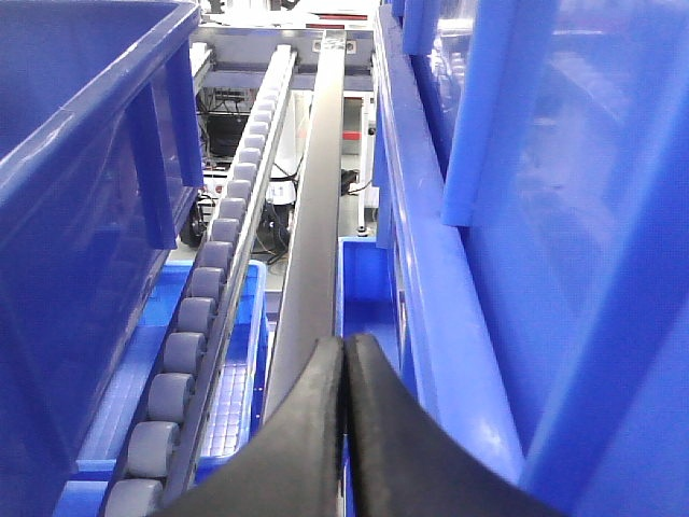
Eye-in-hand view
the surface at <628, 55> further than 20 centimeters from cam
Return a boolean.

False

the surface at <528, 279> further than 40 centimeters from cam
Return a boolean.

False

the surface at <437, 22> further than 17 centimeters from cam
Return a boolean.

True

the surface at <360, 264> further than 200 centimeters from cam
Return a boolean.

False

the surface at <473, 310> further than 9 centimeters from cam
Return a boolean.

True

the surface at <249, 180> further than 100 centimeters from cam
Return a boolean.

False

